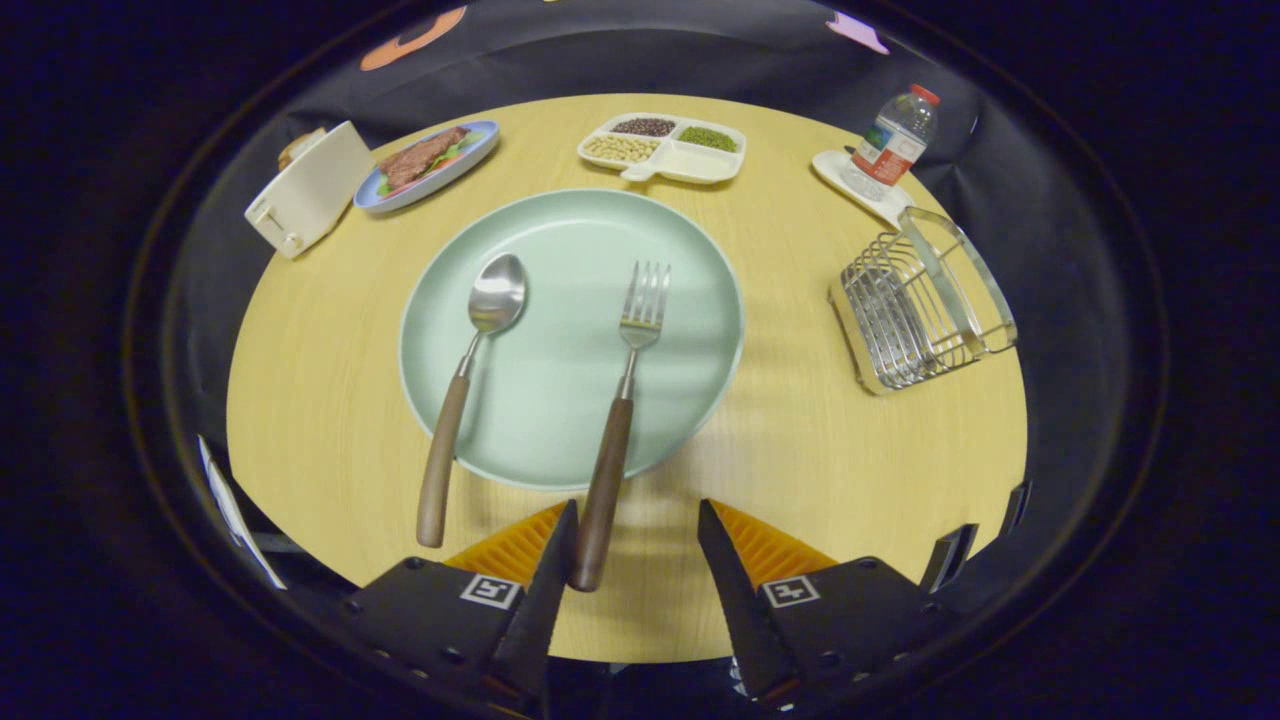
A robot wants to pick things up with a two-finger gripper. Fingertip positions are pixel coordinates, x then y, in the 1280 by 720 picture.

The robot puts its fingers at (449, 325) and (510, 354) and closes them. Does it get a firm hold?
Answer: No

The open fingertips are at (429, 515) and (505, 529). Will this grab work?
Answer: No

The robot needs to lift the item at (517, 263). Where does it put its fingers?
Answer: [[434, 402], [509, 415]]

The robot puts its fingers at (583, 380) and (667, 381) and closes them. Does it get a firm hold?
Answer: Yes

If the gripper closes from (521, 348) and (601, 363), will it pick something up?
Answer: No

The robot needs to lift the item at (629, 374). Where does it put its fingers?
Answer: [[600, 377], [655, 388]]

